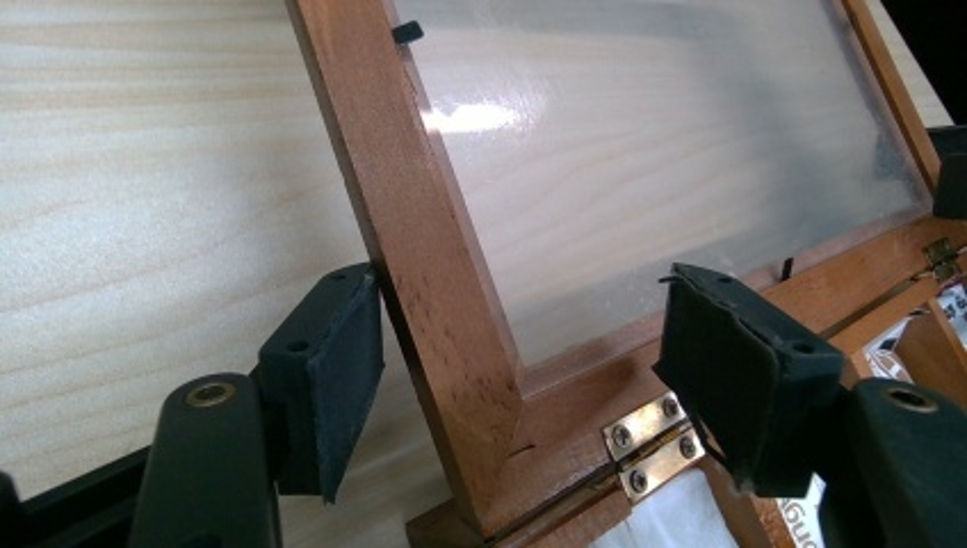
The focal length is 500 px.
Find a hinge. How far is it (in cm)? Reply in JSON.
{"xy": [653, 444], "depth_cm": 10.6}
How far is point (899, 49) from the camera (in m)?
0.414
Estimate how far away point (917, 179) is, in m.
0.222
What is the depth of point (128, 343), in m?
0.112
